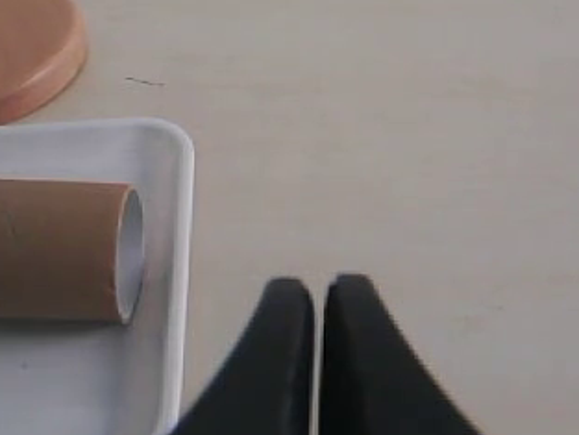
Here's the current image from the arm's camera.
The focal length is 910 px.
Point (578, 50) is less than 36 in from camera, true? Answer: Yes.
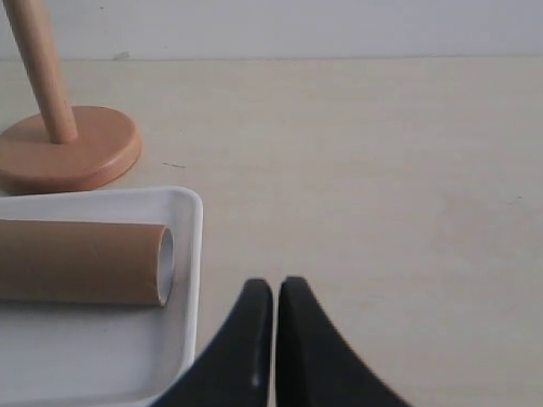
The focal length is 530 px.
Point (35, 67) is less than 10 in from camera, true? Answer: No.
